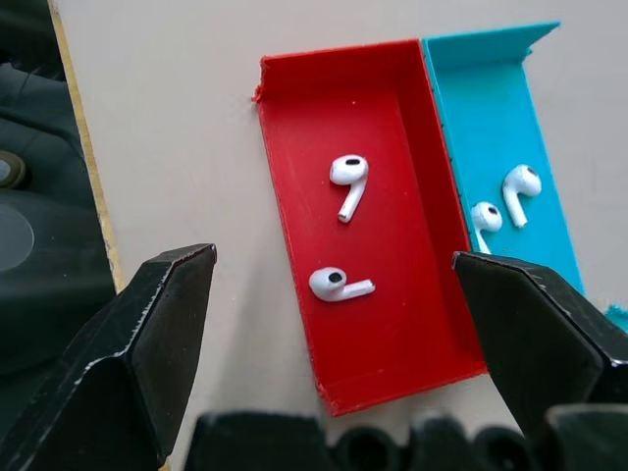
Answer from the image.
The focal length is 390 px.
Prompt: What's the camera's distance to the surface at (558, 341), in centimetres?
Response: 6.5 centimetres

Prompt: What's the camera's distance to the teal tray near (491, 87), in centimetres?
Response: 20.0 centimetres

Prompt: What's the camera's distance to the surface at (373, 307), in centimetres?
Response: 17.8 centimetres

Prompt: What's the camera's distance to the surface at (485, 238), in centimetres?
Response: 19.0 centimetres

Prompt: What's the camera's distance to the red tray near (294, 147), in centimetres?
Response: 18.3 centimetres

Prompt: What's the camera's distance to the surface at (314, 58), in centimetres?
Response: 15.9 centimetres

